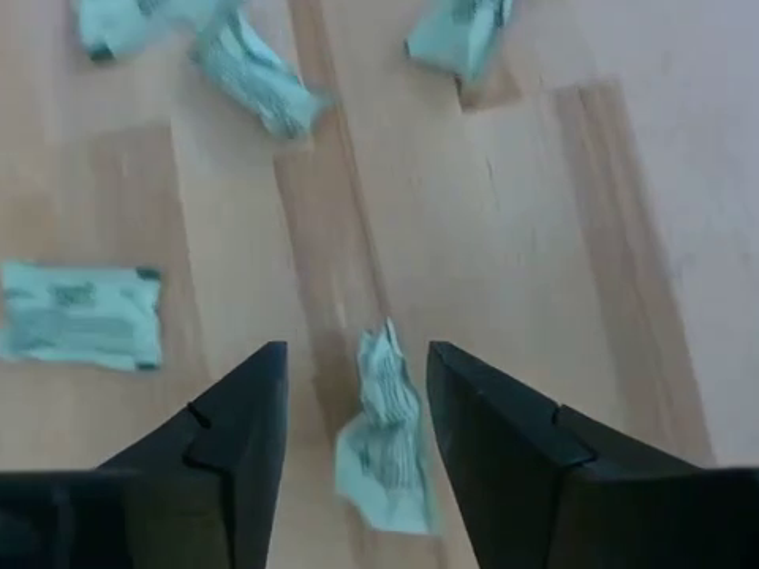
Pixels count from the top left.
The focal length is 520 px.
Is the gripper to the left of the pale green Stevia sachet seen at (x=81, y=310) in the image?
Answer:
No
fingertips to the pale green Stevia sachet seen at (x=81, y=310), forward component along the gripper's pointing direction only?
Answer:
0.045 m
